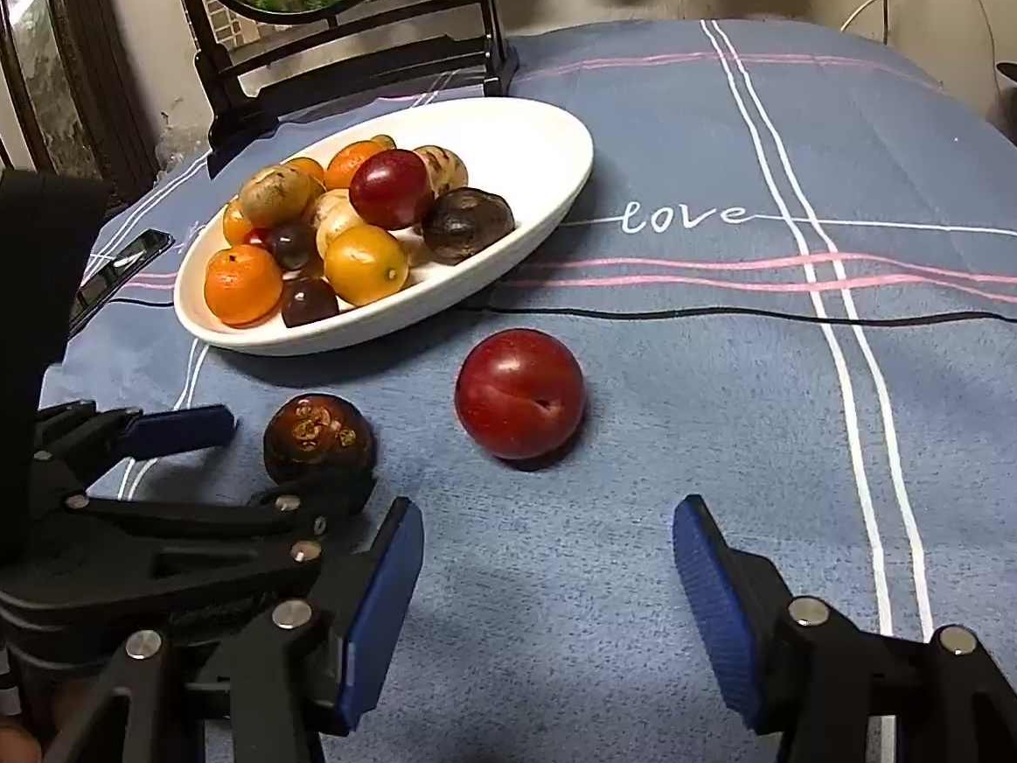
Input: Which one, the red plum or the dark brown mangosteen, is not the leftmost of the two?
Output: the red plum
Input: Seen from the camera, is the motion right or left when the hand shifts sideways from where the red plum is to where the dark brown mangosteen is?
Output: left
